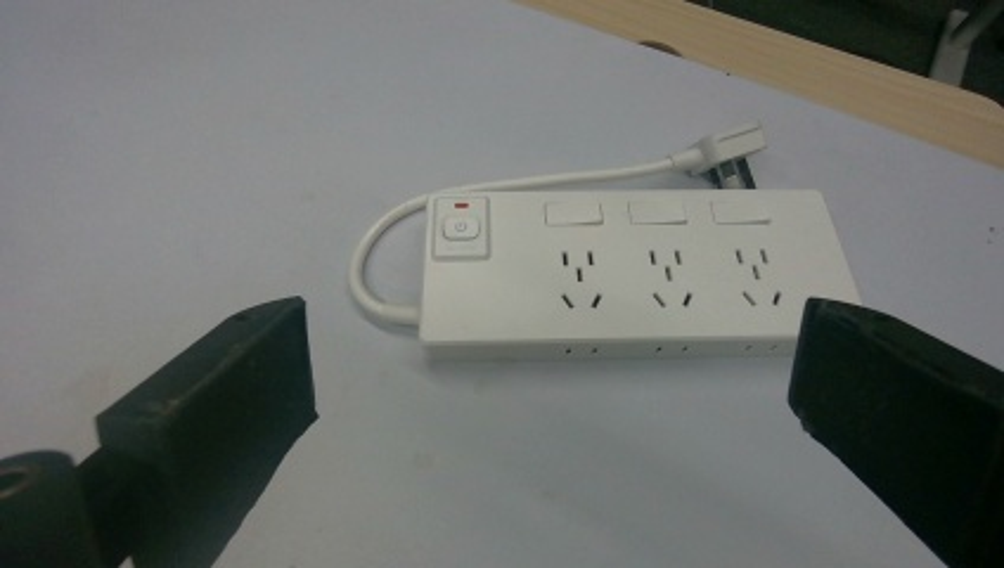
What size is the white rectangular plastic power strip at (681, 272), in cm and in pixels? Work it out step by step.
Physical size: about 20.9 cm
Endpoints: (424, 277), (847, 270)
Apparent size = sqrt((847 - 424)^2 + (277 - 270)^2) = 423 px
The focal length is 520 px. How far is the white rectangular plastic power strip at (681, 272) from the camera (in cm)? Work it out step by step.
Distance from the camera = focal length * physical size / apparent size = 520 * 20.9 / 423 = 25.7 cm
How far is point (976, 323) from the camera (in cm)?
26.6
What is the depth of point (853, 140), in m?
0.320
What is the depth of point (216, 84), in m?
0.345
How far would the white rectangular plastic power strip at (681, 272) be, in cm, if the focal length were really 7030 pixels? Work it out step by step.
Distance from the camera = focal length * physical size / apparent size = 7030 * 20.9 / 423 = 347.3 cm
